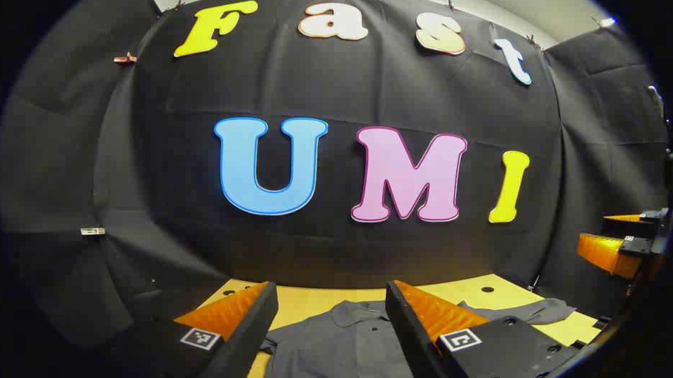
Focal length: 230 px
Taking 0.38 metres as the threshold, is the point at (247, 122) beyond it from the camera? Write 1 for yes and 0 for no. 1
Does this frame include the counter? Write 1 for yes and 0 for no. 1
